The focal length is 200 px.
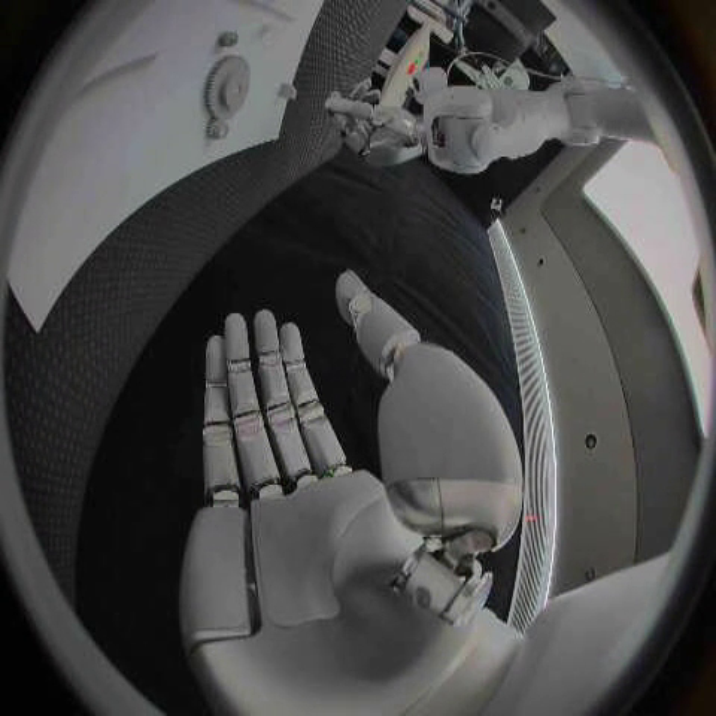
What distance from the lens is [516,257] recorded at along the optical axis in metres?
1.686

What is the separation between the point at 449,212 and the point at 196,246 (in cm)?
209.8

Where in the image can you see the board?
(121,136)

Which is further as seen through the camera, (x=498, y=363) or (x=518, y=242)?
(x=518, y=242)

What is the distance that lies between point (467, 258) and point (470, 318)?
0.578 m

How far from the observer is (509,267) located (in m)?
1.690

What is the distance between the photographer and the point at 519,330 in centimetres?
136.2

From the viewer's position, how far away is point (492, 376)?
41.82 inches

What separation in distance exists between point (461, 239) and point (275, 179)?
1735 millimetres

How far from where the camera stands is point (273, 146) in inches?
10.19

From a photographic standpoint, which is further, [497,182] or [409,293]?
[497,182]

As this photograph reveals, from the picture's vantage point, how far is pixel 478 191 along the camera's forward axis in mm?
1923

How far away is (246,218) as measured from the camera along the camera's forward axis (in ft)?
1.032

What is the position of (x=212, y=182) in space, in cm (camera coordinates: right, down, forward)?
(-18.1, -18.2, 18.4)

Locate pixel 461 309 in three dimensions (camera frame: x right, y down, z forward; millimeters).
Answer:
(683, -242, 1126)

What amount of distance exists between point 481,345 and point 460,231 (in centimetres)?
100.6

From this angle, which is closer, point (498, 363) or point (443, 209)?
point (498, 363)

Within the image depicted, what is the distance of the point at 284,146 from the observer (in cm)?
28.7
